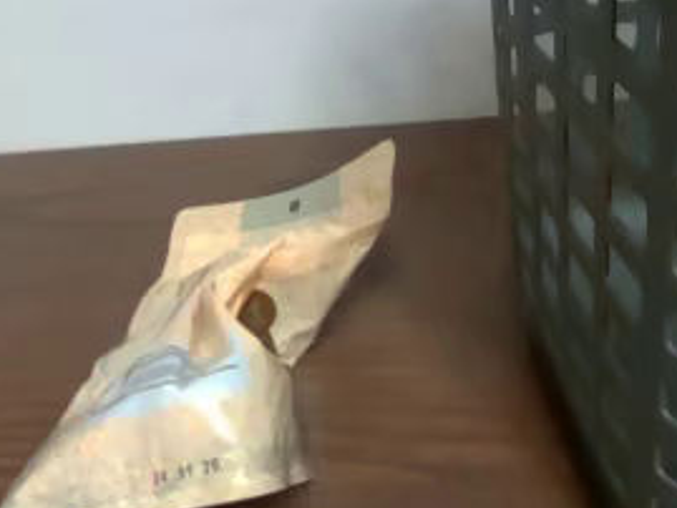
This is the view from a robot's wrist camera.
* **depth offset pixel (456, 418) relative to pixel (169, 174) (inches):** -9
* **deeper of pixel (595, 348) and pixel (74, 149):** pixel (74, 149)
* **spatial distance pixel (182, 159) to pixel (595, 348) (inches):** 16
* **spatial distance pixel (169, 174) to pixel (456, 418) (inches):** 12
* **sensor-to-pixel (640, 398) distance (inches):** 9
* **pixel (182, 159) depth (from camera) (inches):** 24
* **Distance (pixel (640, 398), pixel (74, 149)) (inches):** 20
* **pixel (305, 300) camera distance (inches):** 15
